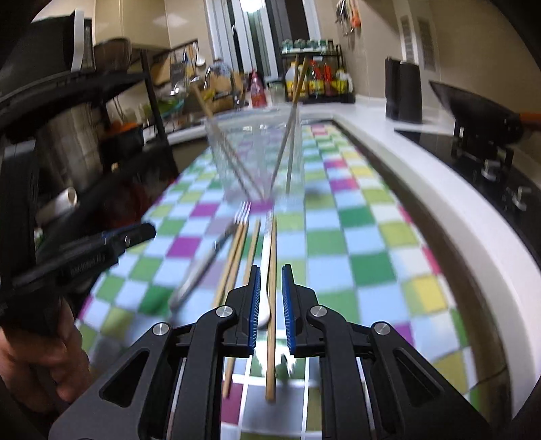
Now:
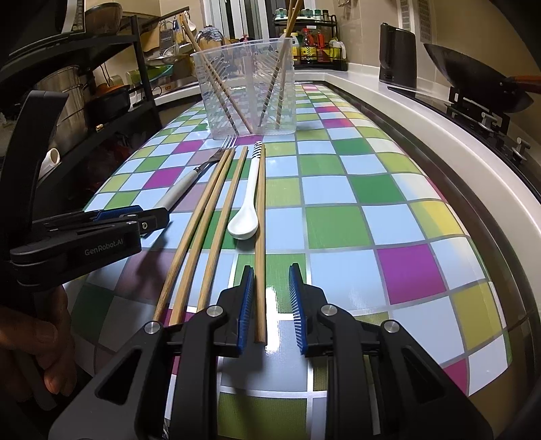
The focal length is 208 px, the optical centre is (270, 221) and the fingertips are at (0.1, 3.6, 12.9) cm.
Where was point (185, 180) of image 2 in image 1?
[205, 257]
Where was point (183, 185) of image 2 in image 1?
[204, 263]
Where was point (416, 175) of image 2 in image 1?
[413, 248]
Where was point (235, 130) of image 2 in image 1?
[247, 195]
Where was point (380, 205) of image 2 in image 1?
[375, 288]
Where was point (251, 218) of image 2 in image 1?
[264, 307]
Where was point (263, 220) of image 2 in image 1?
[274, 306]
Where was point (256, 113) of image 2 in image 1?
[266, 170]
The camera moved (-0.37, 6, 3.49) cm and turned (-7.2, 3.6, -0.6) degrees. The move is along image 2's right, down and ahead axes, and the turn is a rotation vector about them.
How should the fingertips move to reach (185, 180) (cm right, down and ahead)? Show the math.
Match in image 1: (205, 257)
Lens distortion: too large to triangulate
Depth by eye: about 21.5 cm
Right of the camera: about -9.4 cm
Down from the camera: about -4.6 cm
Offset = (right, down, depth) - fingertips = (-9.4, -4.6, 21.5) - (0.1, 3.6, 12.9) = (-9.5, -8.2, 8.6) cm
Is that point where the fingertips would close? no
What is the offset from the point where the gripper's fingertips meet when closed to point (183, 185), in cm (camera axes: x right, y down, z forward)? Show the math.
Match in image 1: (204, 263)
Lens distortion: too large to triangulate
Depth by eye: about 21.1 cm
Right of the camera: about -9.4 cm
Down from the camera: about -4.0 cm
Offset = (right, down, depth) - fingertips = (-9.4, -4.0, 21.1) - (0.1, 3.6, 12.9) = (-9.5, -7.6, 8.2) cm
Is that point where the fingertips would close? no
